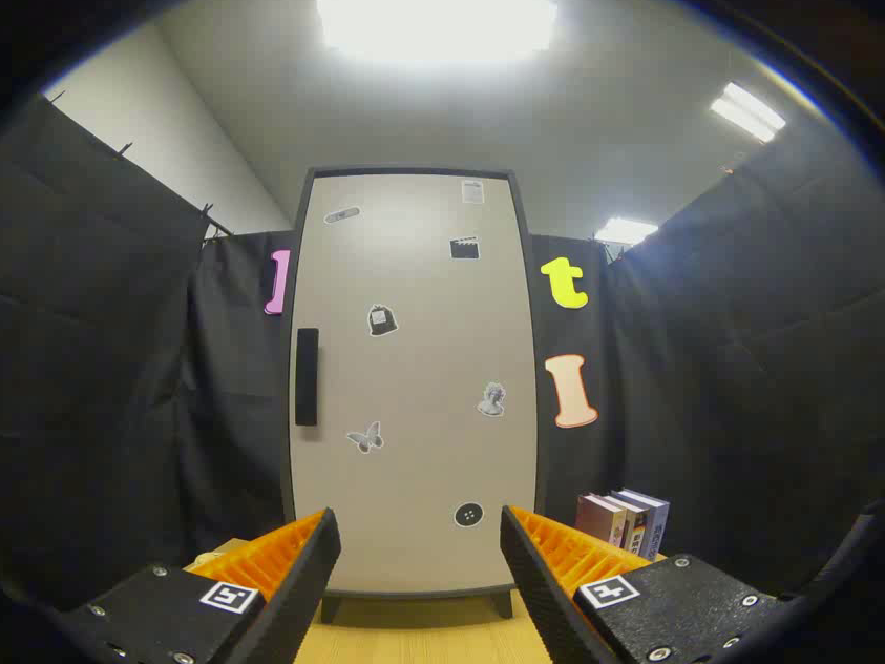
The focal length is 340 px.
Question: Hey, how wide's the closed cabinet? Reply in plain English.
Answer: The span of the closed cabinet from edge to edge is 32.6 cm.

